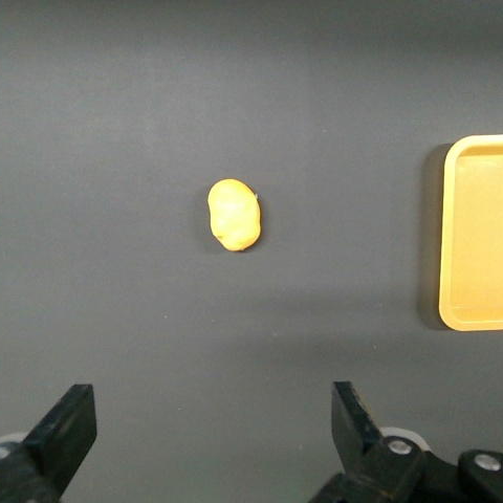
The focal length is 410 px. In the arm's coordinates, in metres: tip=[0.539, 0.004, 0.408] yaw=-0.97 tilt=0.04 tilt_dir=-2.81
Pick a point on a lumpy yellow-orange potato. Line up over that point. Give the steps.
Lumpy yellow-orange potato: at (233, 201)
Spot straight below the gripper: (236, 262)
Gap right in the picture: about -0.001 m
Gap up in the picture: about 0.085 m
Picture right, in the arm's axes = (cos(yaw), sin(yaw)) = (cos(-0.97), sin(-0.97)) = (0.565, -0.825)
Picture up, in the arm's axes = (-sin(yaw), cos(yaw)) = (0.825, 0.565)
Move = gap right * picture right + gap up * picture up = -0.001 * (0.565, -0.825) + 0.085 * (0.825, 0.565) = (0.070, 0.049) m
New position = tip + move = (0.539, 0.004) + (0.070, 0.049) = (0.609, 0.053) m
Distance to move = sqrt(0.070^2 + 0.049^2) = 0.085 m
Lined up before moving (within 0.02 m)? 0.085 >= 0.02, so no
